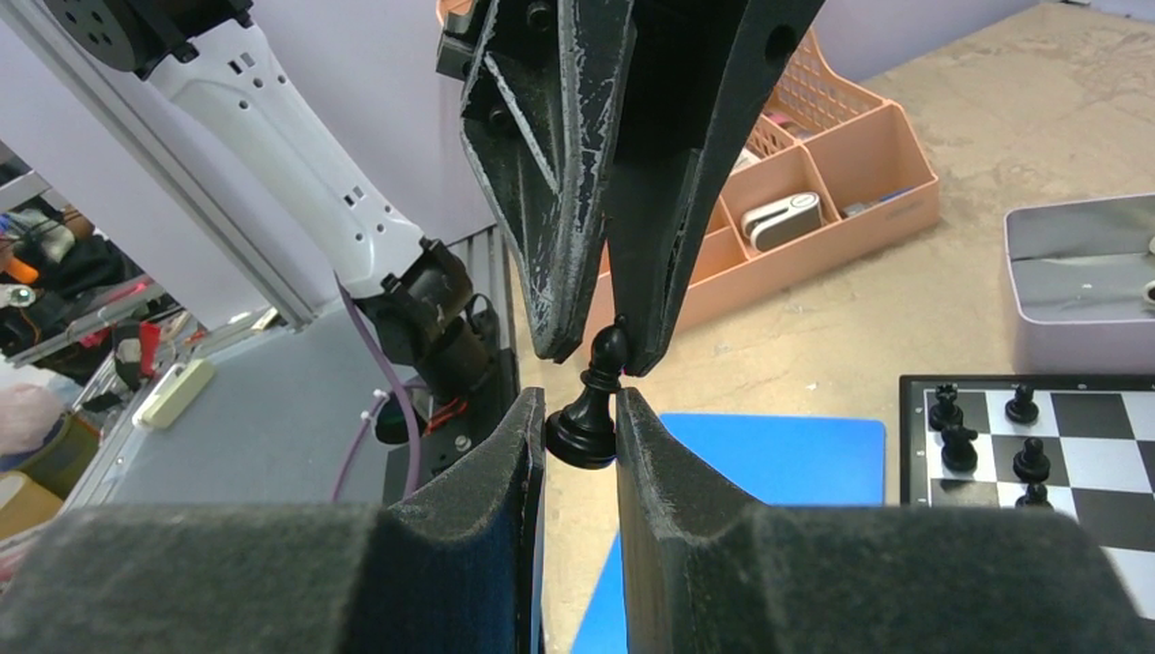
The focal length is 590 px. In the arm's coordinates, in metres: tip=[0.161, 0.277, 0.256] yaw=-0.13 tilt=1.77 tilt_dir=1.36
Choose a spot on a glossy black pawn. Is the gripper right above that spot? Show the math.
Glossy black pawn: at (589, 427)
Where the gripper would land: (582, 396)
Error right in the picture ≈ 0.004 m
Error up in the picture ≈ -0.017 m
Picture right, in the arm's axes = (cos(yaw), sin(yaw)) = (cos(-0.13), sin(-0.13)) = (0.992, -0.130)
Picture up, in the arm's axes = (-sin(yaw), cos(yaw)) = (0.130, 0.992)
Move = error right × picture right + error up × picture up = 0.004 × (0.992, -0.130) + (-0.017) × (0.130, 0.992) = (0.002, -0.017) m
New position = tip + move = (0.161, 0.277) + (0.002, -0.017) = (0.163, 0.260) m
Distance to move = √(0.002² + (-0.017)²) = 0.017 m
Lined up (within 0.02 m)? 0.017 < 0.02, so yes
